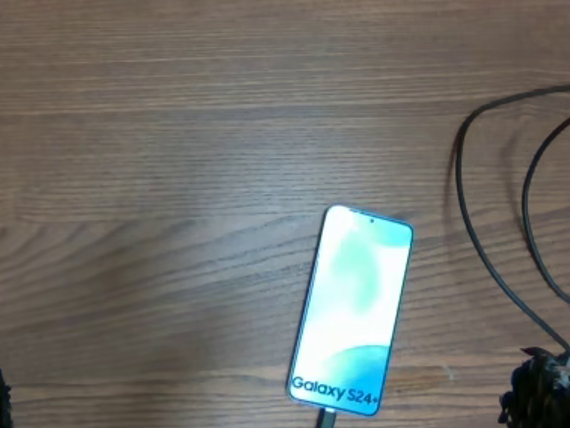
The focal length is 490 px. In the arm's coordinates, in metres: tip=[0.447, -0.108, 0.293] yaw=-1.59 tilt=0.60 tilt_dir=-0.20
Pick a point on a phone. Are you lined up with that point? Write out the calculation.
Phone: pixel (343, 345)
Where the gripper would land, going straight down: (198, 310)
Error right in the picture: about 0.115 m
Error up in the picture: about -0.027 m
Picture right, in the arm's axes = (cos(yaw), sin(yaw)) = (cos(-1.59), sin(-1.59)) = (-0.019, -1.000)
Picture up, in the arm's axes = (-sin(yaw), cos(yaw)) = (1.000, -0.019)
Move = error right * picture right + error up * picture up = 0.115 * (-0.019, -1.000) + (-0.027) * (1.000, -0.019) = (-0.029, -0.114) m
Target = tip + move = (0.447, -0.108) + (-0.029, -0.114) = (0.418, -0.222) m
Distance to move = sqrt((-0.029)^2 + (-0.114)^2) = 0.118 m
Lined up (within 0.02 m)? 0.118 >= 0.02, so no
